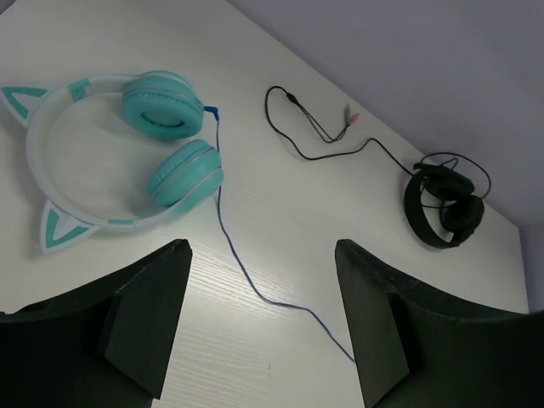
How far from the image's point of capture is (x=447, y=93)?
0.601 metres

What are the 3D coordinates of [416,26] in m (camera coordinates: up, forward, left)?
(0.284, 0.514, -0.221)

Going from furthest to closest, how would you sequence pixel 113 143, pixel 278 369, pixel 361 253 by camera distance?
pixel 278 369
pixel 113 143
pixel 361 253

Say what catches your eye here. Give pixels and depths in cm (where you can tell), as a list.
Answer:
- round ear cups (161, 106): 34.5 cm
- thin dark blue cable (246, 274)
- pale headband (38, 161): 30.8 cm
- teal over-ear headphones (183, 172): 33.1 cm
- table (280, 212): 47.3 cm

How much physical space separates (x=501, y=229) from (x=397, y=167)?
388mm

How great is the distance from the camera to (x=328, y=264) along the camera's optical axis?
1.613ft

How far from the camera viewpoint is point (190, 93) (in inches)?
14.30

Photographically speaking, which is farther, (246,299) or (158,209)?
(246,299)

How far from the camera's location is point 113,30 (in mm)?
416

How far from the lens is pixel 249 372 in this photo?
38.0cm

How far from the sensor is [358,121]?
637 mm

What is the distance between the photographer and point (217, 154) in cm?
36.3

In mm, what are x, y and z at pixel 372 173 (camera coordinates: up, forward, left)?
(65, 614, -182)

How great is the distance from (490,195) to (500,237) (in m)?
0.106

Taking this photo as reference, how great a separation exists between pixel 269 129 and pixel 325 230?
0.177 metres

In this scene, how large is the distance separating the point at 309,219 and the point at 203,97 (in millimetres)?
231

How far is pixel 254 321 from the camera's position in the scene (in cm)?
40.2

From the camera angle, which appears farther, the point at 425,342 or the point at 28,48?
the point at 28,48
